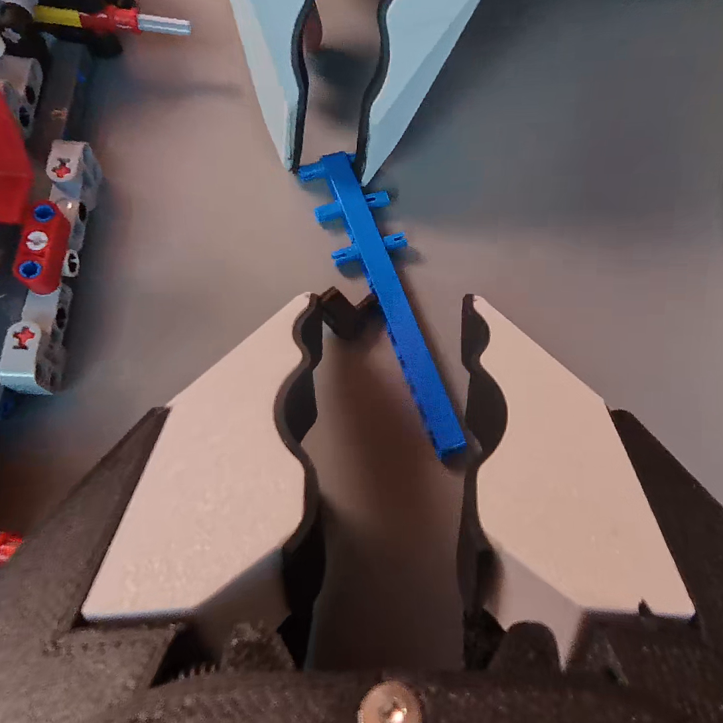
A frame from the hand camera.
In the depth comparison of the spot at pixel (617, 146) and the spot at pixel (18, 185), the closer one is the spot at pixel (18, 185).
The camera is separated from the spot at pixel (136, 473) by 0.083 m.
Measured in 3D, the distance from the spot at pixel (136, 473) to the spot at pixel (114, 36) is 0.157 m.
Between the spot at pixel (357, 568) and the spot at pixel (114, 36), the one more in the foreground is the spot at pixel (357, 568).
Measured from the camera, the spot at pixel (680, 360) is 0.170 m away.
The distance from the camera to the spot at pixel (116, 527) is 0.075 m.
